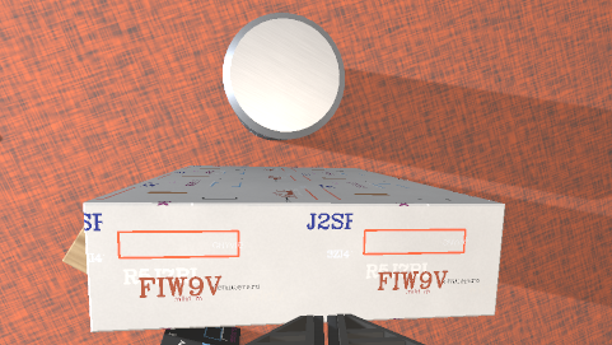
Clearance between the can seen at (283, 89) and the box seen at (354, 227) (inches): 0.8
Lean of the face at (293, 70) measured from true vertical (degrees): 90
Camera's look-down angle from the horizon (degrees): 82
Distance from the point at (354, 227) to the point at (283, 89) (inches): 4.5
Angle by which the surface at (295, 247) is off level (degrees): 0
